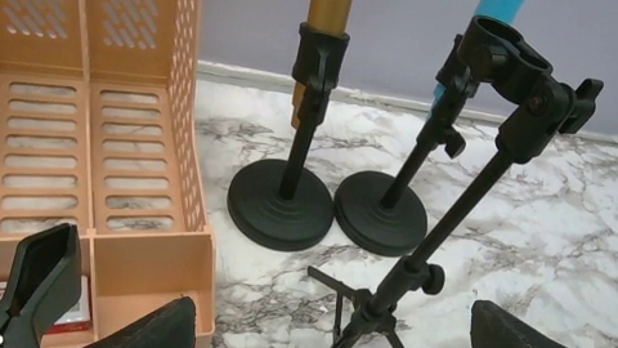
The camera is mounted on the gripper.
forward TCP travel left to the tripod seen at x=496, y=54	13.6 cm.
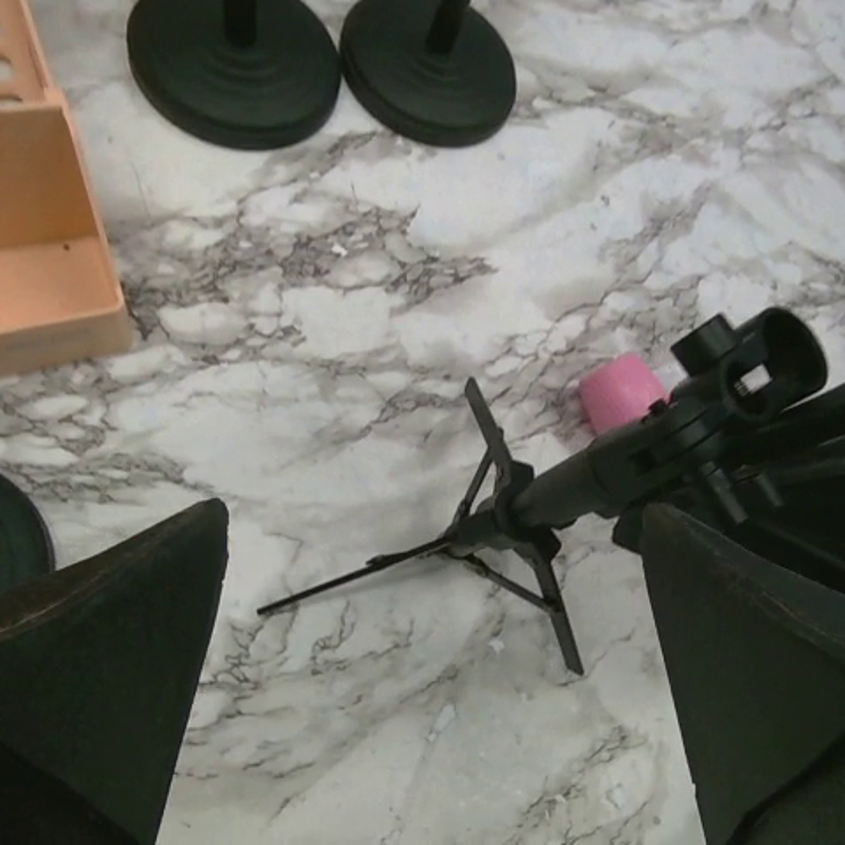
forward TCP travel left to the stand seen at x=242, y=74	29.9 cm.
